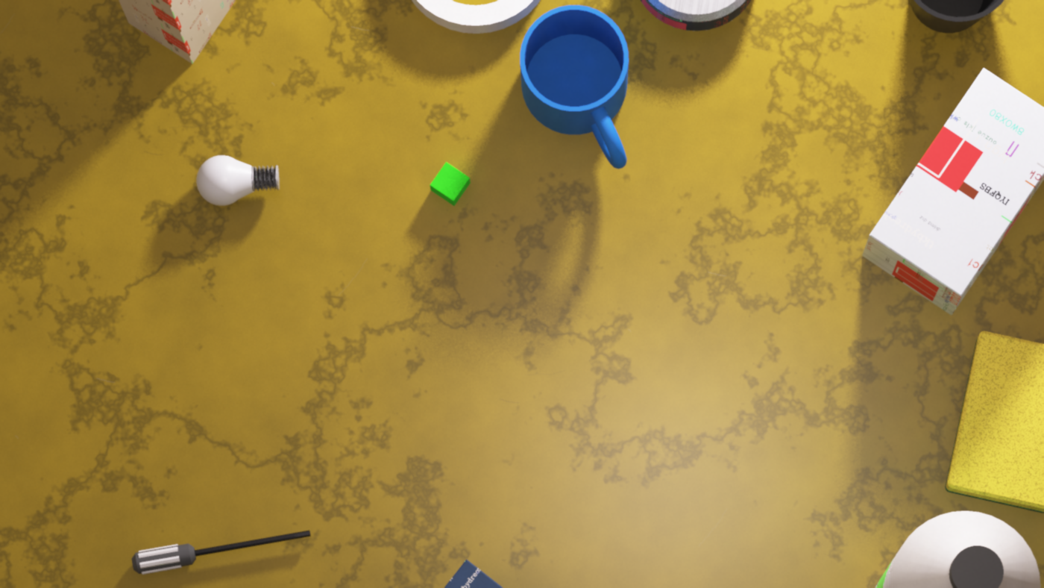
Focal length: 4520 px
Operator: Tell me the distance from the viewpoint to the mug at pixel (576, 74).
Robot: Approximately 2.95 metres
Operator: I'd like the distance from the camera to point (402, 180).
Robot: Approximately 2.94 metres
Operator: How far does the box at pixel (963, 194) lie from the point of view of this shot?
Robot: Approximately 2.86 metres
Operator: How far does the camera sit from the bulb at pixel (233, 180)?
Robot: Approximately 2.92 metres
